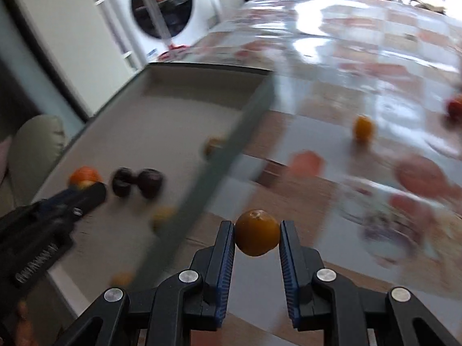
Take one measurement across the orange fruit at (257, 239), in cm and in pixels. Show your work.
Physical span ≈ 2.2 cm
Edge pixels: (257, 209), (257, 256)
Span in the image = 256 − 209 = 47 px
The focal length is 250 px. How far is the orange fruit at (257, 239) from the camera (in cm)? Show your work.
Depth = focal length × physical span / span in the image = 250 × 2.2 / 47 = 11.7 cm
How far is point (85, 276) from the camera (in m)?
0.177
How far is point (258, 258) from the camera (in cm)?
17.2
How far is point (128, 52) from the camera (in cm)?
116.6
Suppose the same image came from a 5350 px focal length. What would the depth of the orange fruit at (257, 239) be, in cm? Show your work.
Depth = focal length × physical span / span in the image = 5350 × 2.2 / 47 = 250.4 cm
